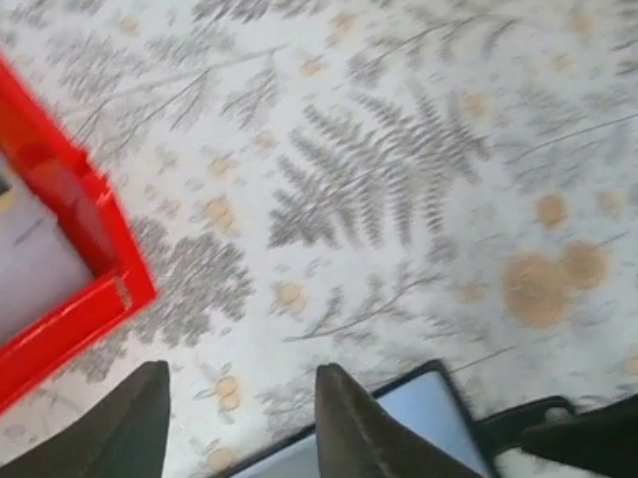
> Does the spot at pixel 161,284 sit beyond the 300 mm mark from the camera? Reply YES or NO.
YES
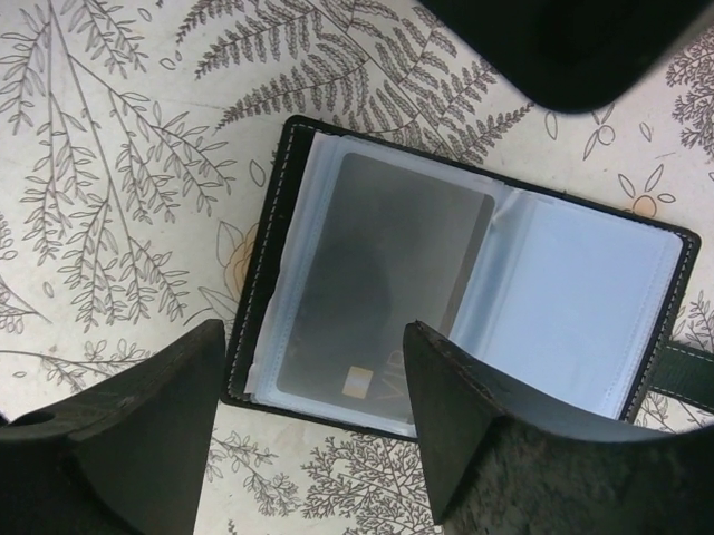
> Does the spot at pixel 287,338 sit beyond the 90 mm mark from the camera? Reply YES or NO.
YES
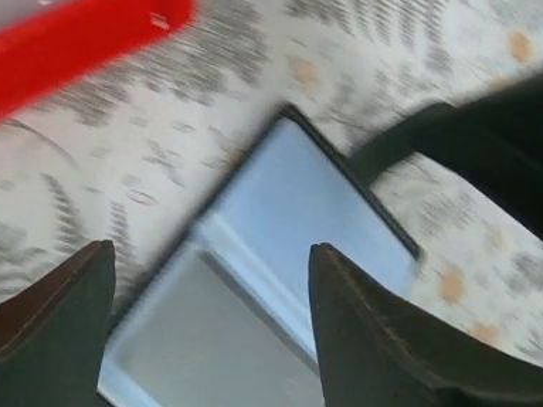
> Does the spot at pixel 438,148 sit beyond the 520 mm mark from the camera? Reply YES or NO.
NO
